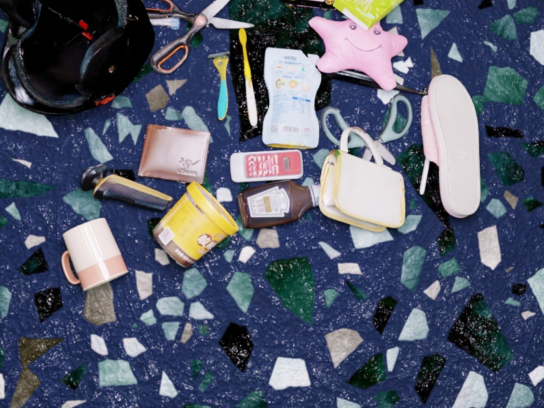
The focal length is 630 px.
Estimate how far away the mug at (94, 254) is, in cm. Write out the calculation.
Edges: (76, 225), (101, 284)
True span ≈ 11.3 cm
Span in pixels = √((101 - 76)² + (284 - 225)²) = 64 px
Distance = focal length · true span / span in pixels = 630 · 11.3 / 64 = 111.2 cm
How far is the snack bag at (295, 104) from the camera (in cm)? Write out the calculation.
Edges: (293, 49), (290, 148)
True span ≈ 18.8 cm
Span in pixels = √((293 - 290)² + (148 - 49)²) = 99 px
Distance = focal length · true span / span in pixels = 630 · 18.8 / 99 = 119.6 cm
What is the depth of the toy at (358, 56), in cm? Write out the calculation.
Edges: (309, 20), (405, 47)
True span ≈ 18.9 cm
Span in pixels = √((405 - 309)² + (47 - 20)²) = 100 px
Distance = focal length · true span / span in pixels = 630 · 18.9 / 100 = 119.1 cm
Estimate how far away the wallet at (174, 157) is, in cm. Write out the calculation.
Edges: (142, 149), (207, 158)
True span ≈ 12.1 cm
Span in pixels = √((207 - 142)² + (158 - 149)²) = 66 px
Distance = focal length · true span / span in pixels = 630 · 12.1 / 66 = 115.5 cm
